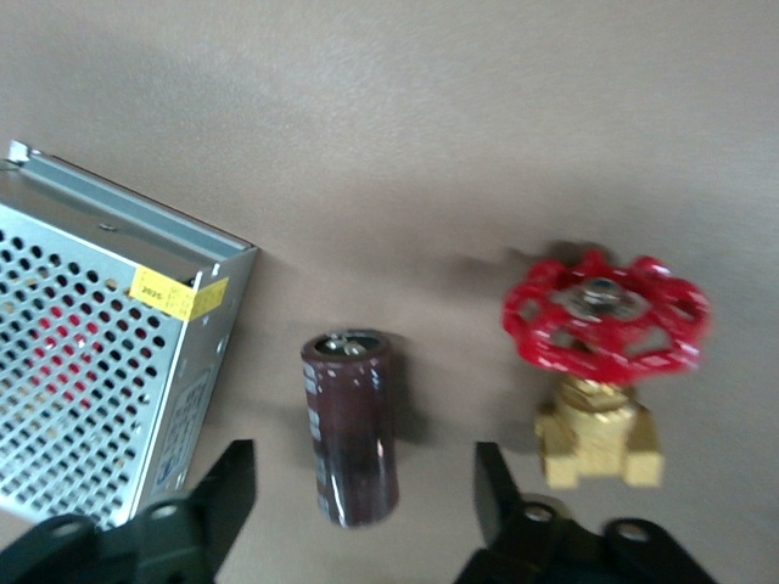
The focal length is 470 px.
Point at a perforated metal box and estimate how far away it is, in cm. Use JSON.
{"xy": [99, 378], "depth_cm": 14.5}
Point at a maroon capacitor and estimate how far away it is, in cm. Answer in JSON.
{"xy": [351, 426], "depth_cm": 15.2}
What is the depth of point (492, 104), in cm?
14.3
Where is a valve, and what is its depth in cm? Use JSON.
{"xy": [605, 353], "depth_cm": 11.1}
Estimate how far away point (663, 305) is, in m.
0.118
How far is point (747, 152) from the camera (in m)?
0.137
